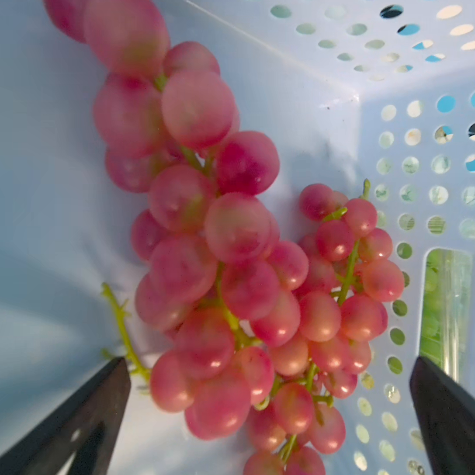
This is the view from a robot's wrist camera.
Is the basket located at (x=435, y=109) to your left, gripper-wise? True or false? false
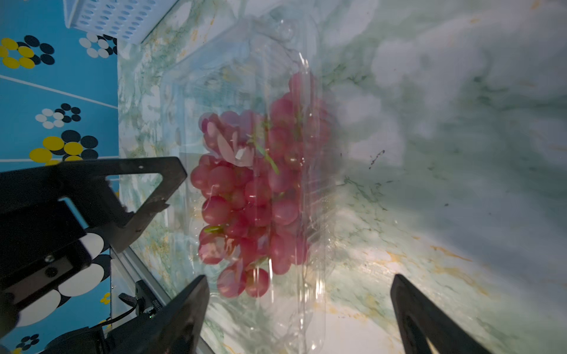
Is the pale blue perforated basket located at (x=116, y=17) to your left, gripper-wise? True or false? true
